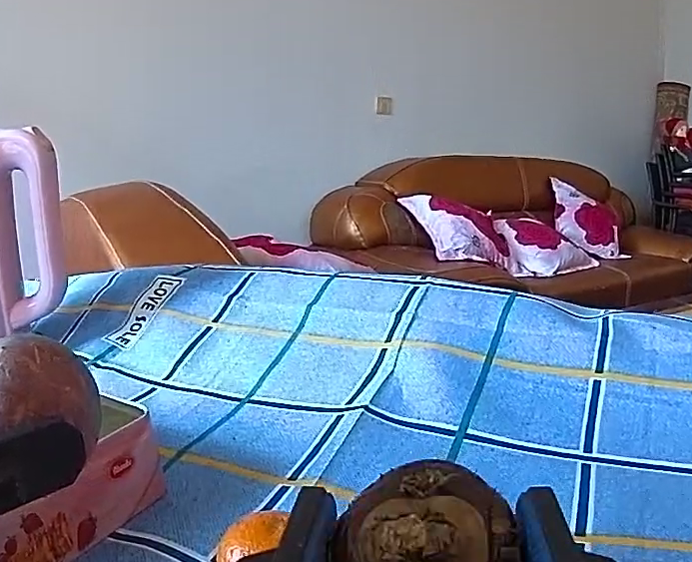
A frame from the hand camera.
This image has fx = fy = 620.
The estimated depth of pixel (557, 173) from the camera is 323.2 centimeters.
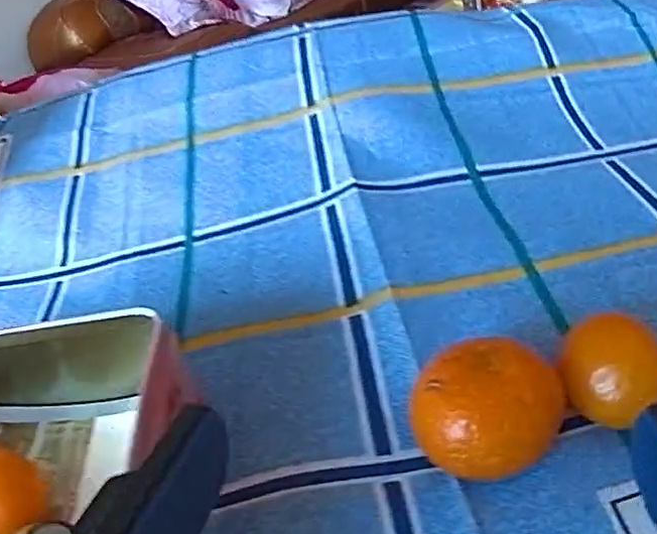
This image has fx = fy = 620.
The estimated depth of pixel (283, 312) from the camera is 26.6 centimeters.
